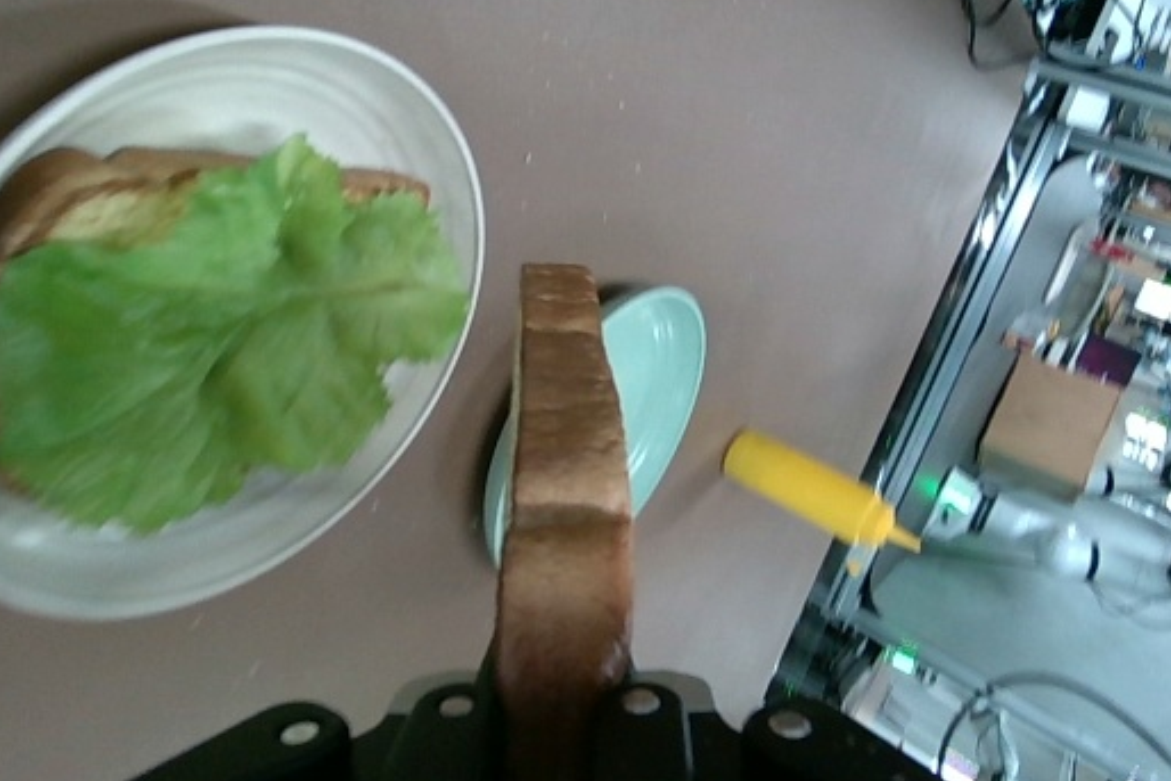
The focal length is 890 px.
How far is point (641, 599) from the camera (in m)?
0.798
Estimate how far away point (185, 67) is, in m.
0.244
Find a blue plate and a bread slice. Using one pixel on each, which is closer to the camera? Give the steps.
Blue plate: at (650, 326), depth ≈ 56.5 cm
Bread slice: at (563, 593), depth ≈ 11.8 cm
Compare the depths: 11.8 < 56.5
Closer to the camera: bread slice
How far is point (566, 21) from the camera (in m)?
0.395
